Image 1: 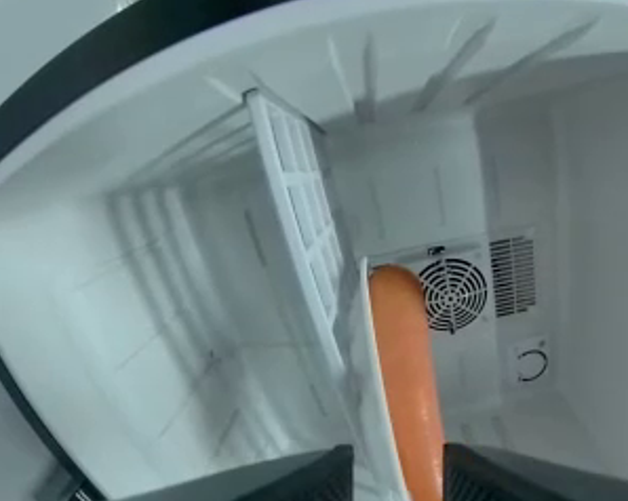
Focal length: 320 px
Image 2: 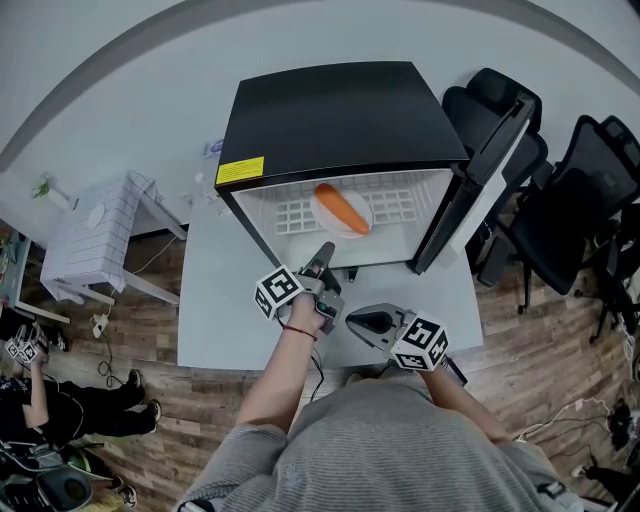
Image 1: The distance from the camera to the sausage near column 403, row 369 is 17.2 centimetres.
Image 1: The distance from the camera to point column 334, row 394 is 35.5 centimetres.
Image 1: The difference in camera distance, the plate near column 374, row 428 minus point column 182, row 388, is -12.7 centimetres.
